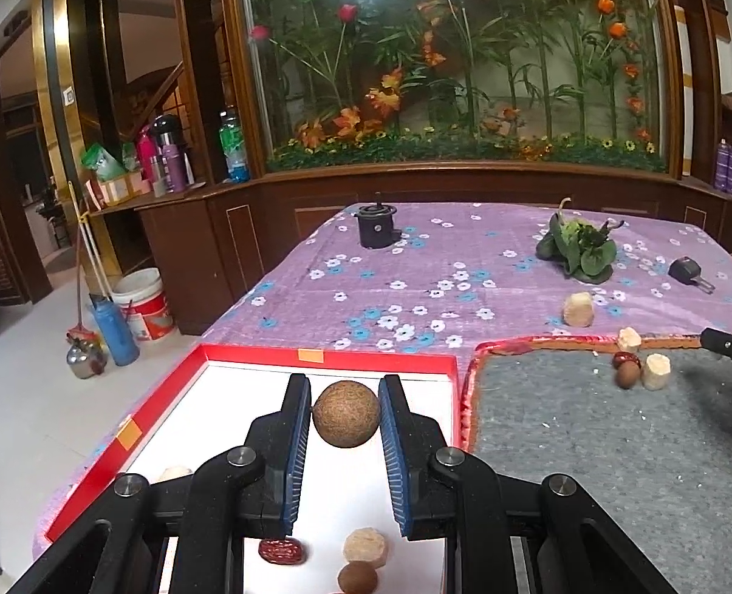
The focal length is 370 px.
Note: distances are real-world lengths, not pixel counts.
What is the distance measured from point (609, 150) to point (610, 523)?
62.64 inches

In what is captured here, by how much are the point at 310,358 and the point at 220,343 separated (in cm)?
12.3

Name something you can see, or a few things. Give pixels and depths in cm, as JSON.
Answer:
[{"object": "round brown rough-skinned fruit", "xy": [345, 415], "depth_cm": 10.4}, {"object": "dark red date", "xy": [282, 551], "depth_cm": 17.3}, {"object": "pale beige crumbly chunk", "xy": [367, 546], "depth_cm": 17.6}, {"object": "small brown round fruit", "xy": [358, 579], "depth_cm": 15.6}, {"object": "red-rimmed rectangular tray", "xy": [323, 354], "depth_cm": 34.1}]

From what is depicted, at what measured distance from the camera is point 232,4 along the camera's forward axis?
109.9cm

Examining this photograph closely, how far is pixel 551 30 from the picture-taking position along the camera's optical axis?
103.3 centimetres

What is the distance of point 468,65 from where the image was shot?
1170 mm

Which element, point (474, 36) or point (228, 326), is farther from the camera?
point (474, 36)

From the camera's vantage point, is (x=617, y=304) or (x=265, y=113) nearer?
(x=617, y=304)

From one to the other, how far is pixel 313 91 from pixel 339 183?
0.399 metres

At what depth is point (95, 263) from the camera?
1680 millimetres

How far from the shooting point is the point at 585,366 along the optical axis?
0.305 m

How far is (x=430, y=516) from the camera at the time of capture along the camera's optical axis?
6.6cm

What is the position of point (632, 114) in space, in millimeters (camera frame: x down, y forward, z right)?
(-736, 1109, 1099)

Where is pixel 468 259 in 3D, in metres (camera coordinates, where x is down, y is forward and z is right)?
(-0.055, 0.546, 0.153)

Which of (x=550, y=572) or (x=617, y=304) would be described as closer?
(x=550, y=572)

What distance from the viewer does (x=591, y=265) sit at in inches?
17.65

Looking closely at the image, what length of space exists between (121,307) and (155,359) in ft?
1.067

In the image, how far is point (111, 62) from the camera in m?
1.449
